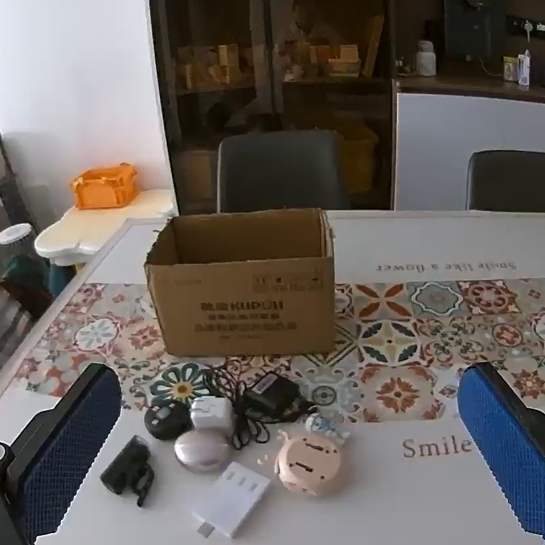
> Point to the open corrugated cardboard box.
(243, 301)
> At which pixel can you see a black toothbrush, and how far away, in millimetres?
Not found.
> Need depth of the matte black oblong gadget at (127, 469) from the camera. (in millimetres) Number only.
364
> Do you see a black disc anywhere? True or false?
True.
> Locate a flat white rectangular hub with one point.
(231, 506)
